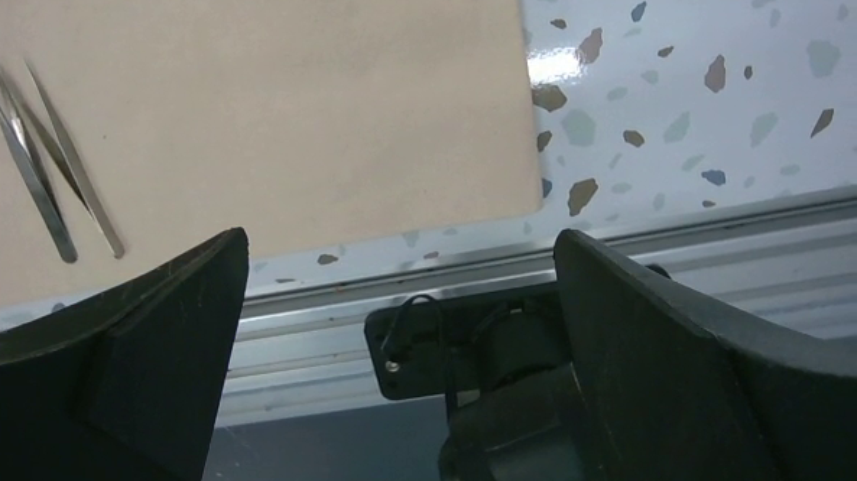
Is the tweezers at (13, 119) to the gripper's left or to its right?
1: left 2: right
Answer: 1
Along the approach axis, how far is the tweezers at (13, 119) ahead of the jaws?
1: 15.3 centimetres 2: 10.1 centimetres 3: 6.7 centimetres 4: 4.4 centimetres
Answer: 1
